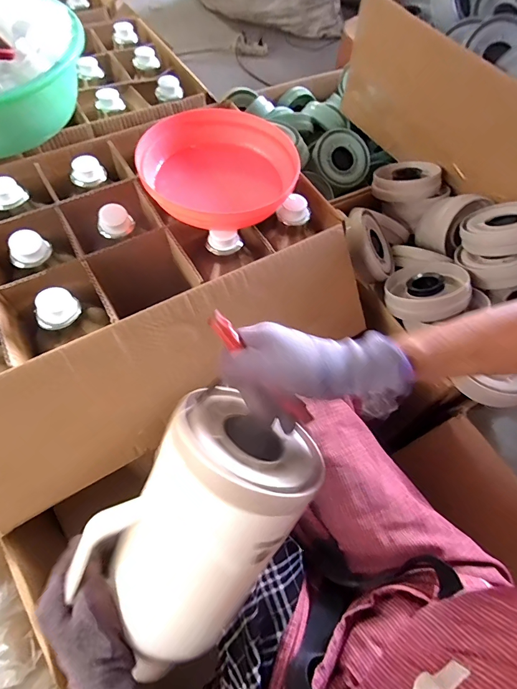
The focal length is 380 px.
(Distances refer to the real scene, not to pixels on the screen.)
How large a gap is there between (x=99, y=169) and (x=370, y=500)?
0.63m

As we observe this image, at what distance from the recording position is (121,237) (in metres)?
0.57

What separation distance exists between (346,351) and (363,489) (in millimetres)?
232

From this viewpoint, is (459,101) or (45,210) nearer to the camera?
(45,210)

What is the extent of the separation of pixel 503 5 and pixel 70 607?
117.6cm

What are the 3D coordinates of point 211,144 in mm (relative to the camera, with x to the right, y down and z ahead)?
(-78, -330, 620)

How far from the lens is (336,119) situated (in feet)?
3.31

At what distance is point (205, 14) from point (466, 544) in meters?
2.81

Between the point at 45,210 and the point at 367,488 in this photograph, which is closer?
the point at 367,488

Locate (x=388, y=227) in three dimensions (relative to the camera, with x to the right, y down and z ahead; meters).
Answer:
(0.264, -0.237, 0.759)

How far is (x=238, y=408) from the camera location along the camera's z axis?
351mm

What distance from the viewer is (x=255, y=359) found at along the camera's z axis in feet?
1.00

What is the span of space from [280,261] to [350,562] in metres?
0.40

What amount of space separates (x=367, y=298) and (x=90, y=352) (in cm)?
48.6

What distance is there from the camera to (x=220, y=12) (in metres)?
2.06

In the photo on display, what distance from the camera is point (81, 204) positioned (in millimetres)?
579

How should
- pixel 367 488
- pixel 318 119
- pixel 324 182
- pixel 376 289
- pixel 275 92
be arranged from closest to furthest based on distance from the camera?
pixel 367 488
pixel 376 289
pixel 324 182
pixel 318 119
pixel 275 92

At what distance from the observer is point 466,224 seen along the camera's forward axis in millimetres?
684

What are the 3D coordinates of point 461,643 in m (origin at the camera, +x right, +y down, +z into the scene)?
(0.146, 0.215, 0.271)

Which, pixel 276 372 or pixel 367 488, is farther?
pixel 367 488

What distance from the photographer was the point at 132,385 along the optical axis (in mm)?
495

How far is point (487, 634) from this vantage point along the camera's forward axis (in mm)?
258

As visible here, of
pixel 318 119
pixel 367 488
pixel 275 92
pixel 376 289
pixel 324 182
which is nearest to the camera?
pixel 367 488
